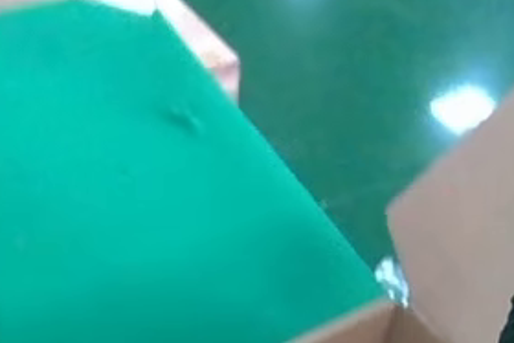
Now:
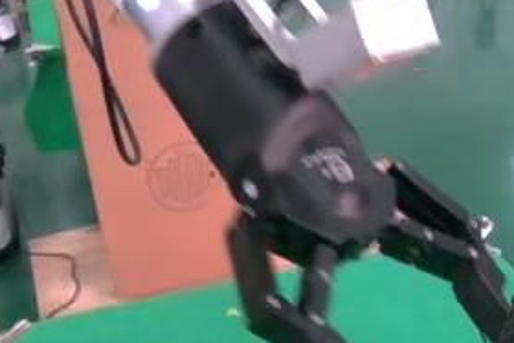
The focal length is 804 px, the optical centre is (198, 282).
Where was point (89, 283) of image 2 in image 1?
out of view
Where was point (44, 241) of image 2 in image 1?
out of view
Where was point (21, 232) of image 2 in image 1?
out of view
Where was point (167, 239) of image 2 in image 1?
out of view
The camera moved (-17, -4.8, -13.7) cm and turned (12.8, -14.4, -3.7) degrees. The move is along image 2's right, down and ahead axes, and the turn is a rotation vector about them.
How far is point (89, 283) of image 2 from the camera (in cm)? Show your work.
Match in image 1: out of view, so can't triangulate
Depth by eye ≈ 191.2 cm
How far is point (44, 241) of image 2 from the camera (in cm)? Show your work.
Match in image 1: out of view, so can't triangulate
Depth by eye ≈ 211.3 cm
